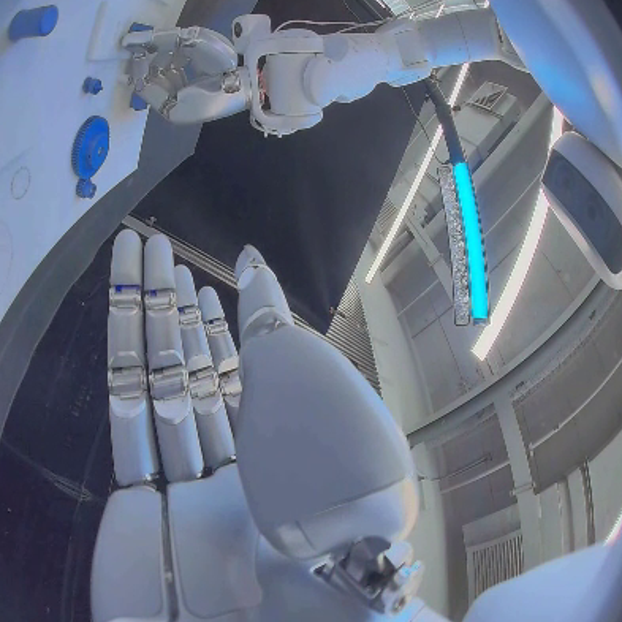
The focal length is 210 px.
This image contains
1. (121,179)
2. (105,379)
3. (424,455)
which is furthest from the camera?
(424,455)

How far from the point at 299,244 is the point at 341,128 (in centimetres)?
62.7

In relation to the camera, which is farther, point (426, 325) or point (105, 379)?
point (426, 325)

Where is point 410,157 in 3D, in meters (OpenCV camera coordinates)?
(1.750, -2.089, 3.176)

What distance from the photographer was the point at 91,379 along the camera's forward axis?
48.3cm

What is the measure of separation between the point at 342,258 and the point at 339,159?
53.1cm

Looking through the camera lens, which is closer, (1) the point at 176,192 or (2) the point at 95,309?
(2) the point at 95,309

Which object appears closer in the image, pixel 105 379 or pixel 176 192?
pixel 105 379

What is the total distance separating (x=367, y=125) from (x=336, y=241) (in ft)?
2.105

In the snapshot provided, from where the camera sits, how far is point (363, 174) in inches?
50.44

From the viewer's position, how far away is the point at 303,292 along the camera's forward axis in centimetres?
145.5

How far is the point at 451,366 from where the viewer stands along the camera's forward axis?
8.094ft

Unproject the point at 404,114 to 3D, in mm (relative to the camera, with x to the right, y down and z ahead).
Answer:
(675, -1076, 1201)

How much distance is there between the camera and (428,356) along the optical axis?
107.08 inches

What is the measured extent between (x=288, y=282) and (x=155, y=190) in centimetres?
89.9

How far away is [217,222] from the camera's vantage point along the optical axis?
3.523 feet

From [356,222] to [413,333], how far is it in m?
2.049

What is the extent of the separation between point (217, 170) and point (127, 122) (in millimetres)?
907

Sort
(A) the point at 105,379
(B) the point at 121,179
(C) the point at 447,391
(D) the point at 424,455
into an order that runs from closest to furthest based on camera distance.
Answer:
(B) the point at 121,179, (A) the point at 105,379, (D) the point at 424,455, (C) the point at 447,391

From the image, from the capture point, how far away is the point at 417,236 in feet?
8.401

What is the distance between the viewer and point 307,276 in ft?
4.676

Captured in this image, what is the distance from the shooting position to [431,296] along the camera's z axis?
286.7 cm

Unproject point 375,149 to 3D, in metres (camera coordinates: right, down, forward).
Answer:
(0.441, -0.835, 1.238)
